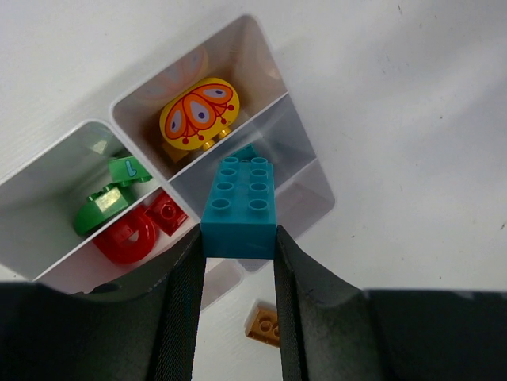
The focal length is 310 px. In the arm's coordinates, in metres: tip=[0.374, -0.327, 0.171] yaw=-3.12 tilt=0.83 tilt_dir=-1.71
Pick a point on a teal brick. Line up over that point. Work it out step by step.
Teal brick: pixel (239, 202)
Spot straight below the gripper: (240, 229)
Offset right in the picture ≈ -0.001 m
Offset up in the picture ≈ 0.013 m
Picture right, in the arm's axes = (cos(yaw), sin(yaw)) = (cos(-3.12), sin(-3.12)) = (-1.000, -0.022)
Picture up, in the arm's axes = (-sin(yaw), cos(yaw)) = (0.022, -1.000)
Move = offset right * picture right + offset up * picture up = -0.001 * (-1.000, -0.022) + 0.013 * (0.022, -1.000) = (0.001, -0.013) m
New position = tip + move = (0.374, -0.327) + (0.001, -0.013) = (0.375, -0.340) m
Distance to move = sqrt(0.001^2 + (-0.013)^2) = 0.013 m
Already lined up (within 0.02 m)? 0.013 < 0.02, so yes
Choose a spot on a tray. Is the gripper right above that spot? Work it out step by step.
Tray: pixel (262, 47)
Spot straight below the gripper: (240, 229)
Offset right in the picture ≈ 0.017 m
Offset up in the picture ≈ 0.100 m
Picture right, in the arm's axes = (cos(yaw), sin(yaw)) = (cos(-3.12), sin(-3.12)) = (-1.000, -0.022)
Picture up, in the arm's axes = (-sin(yaw), cos(yaw)) = (0.022, -1.000)
Move = offset right * picture right + offset up * picture up = 0.017 * (-1.000, -0.022) + 0.100 * (0.022, -1.000) = (-0.015, -0.100) m
New position = tip + move = (0.374, -0.327) + (-0.015, -0.100) = (0.359, -0.427) m
Distance to move = sqrt((-0.015)^2 + (-0.100)^2) = 0.101 m
Lined up (within 0.02 m)? 0.101 >= 0.02, so no
